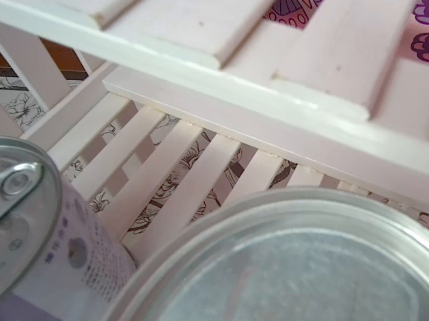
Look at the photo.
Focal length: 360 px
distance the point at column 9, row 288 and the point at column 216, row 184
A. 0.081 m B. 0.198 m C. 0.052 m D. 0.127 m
D. 0.127 m
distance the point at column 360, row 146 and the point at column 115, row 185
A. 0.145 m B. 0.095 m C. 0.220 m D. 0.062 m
C. 0.220 m
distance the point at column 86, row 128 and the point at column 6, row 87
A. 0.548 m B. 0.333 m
B. 0.333 m
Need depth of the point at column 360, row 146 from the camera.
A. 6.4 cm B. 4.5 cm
A. 6.4 cm
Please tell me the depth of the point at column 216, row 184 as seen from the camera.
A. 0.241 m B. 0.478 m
A. 0.241 m
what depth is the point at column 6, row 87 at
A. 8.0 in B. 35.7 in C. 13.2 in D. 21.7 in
D. 21.7 in
